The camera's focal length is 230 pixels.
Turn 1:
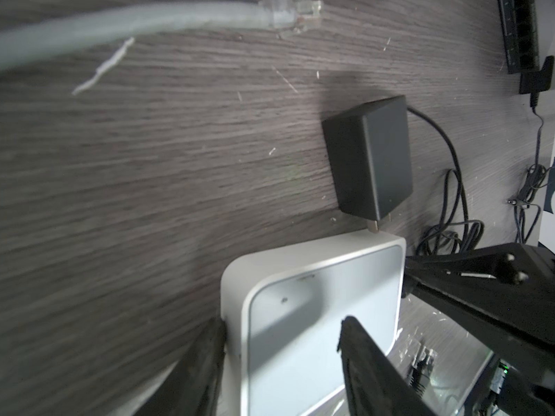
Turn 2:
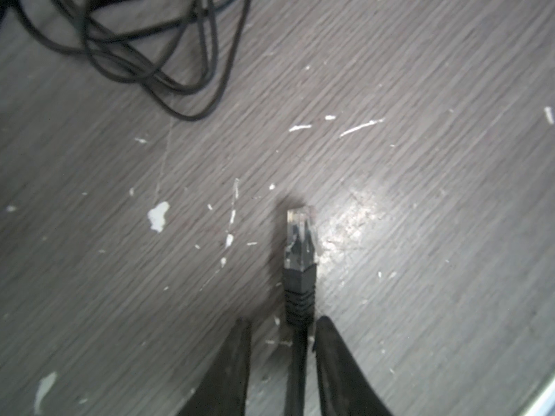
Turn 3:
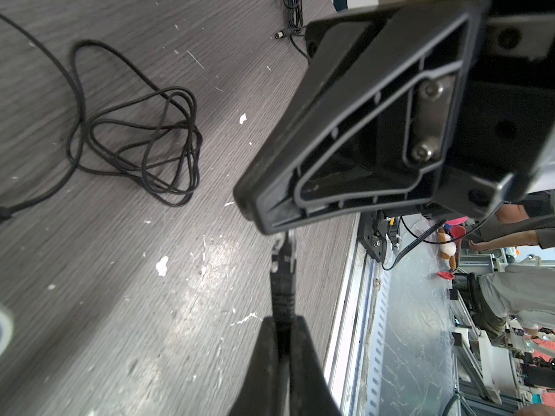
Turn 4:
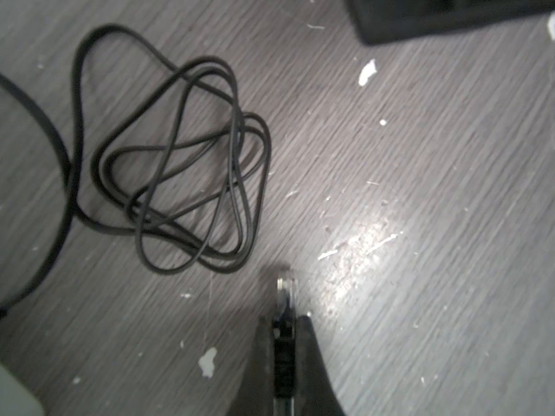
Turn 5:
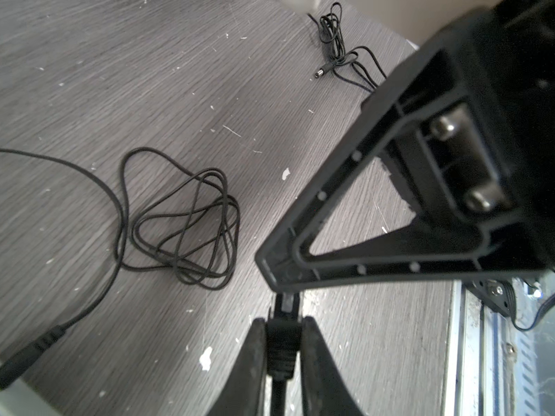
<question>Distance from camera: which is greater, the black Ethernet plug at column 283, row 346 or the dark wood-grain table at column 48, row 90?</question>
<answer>The dark wood-grain table</answer>
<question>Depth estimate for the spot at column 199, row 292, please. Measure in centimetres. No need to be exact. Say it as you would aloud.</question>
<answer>Fifteen centimetres</answer>
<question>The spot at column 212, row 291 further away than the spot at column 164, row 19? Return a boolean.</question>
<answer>False</answer>
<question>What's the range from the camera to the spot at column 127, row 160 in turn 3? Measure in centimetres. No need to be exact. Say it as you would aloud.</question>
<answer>Fourteen centimetres</answer>
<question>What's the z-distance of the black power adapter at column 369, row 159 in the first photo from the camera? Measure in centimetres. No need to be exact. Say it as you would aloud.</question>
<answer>Ten centimetres</answer>
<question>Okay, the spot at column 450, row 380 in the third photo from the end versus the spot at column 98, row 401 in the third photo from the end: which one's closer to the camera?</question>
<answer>The spot at column 98, row 401 in the third photo from the end</answer>
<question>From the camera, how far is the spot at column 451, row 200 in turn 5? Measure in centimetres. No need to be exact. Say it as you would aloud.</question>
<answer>Seven centimetres</answer>
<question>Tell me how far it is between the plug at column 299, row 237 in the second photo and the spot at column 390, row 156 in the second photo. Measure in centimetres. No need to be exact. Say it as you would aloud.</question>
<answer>Five centimetres</answer>
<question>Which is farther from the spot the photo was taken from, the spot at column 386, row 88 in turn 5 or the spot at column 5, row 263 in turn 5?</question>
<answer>The spot at column 5, row 263 in turn 5</answer>
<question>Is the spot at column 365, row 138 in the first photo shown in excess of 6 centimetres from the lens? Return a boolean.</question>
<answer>True</answer>
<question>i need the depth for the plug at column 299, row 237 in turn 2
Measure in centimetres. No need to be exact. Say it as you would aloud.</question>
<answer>Nine centimetres</answer>
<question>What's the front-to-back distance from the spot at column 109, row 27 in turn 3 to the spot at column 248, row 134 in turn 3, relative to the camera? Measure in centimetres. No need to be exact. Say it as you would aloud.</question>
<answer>Seven centimetres</answer>
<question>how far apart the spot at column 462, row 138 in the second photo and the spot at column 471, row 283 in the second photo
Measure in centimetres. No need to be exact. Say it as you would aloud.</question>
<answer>Seven centimetres</answer>
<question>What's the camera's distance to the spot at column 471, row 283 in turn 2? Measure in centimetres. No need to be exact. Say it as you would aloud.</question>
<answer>Eleven centimetres</answer>
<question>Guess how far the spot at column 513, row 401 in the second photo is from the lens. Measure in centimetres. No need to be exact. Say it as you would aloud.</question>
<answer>Twelve centimetres</answer>
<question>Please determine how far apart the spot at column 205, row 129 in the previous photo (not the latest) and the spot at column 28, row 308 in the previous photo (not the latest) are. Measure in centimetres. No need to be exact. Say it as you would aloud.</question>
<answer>Nine centimetres</answer>
